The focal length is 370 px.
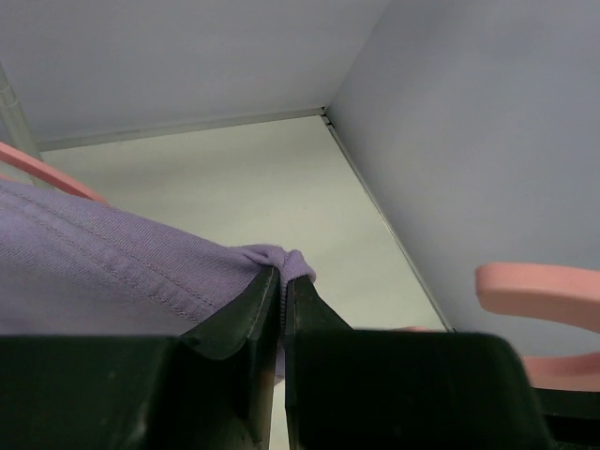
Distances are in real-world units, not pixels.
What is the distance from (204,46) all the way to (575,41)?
0.584m

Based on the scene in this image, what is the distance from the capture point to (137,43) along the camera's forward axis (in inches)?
23.21

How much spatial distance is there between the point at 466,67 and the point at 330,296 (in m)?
0.497

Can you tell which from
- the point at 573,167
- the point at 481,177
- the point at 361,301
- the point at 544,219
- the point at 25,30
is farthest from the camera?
the point at 361,301

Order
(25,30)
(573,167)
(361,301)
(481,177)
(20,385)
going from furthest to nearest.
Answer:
(361,301) → (481,177) → (573,167) → (25,30) → (20,385)

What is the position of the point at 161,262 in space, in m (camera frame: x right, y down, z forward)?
(-0.059, 0.014, 0.159)

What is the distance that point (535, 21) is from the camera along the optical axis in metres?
0.556

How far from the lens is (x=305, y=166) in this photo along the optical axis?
87.1 centimetres

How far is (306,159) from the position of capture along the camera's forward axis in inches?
34.73

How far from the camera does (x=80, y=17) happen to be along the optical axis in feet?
1.696

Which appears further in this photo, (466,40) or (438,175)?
(438,175)

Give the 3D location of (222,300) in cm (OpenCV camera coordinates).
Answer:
(-3.1, 3.0, 15.7)

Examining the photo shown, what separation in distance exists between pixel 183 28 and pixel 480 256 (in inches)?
27.21

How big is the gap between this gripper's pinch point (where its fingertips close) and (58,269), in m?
0.099

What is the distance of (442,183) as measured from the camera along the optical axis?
0.757m

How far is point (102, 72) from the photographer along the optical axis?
1.992 ft

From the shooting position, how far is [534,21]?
21.93 inches

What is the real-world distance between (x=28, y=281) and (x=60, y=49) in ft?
1.747

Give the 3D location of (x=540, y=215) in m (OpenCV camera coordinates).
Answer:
(0.418, -0.027, 0.620)

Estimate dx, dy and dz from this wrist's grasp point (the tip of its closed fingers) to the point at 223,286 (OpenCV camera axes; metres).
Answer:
(-0.026, 0.007, 0.010)

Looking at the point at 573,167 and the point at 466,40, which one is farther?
the point at 466,40

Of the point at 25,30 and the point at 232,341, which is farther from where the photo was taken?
the point at 25,30

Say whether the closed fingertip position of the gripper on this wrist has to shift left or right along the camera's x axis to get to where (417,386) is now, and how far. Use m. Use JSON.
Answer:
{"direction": "right", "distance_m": 0.016}

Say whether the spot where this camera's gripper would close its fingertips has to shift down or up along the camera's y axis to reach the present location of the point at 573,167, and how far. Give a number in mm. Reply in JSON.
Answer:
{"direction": "up", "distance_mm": 116}

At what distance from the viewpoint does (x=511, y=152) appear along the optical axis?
63.3 centimetres

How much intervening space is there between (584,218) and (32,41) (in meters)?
0.868

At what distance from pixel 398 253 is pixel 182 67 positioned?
60.1 centimetres
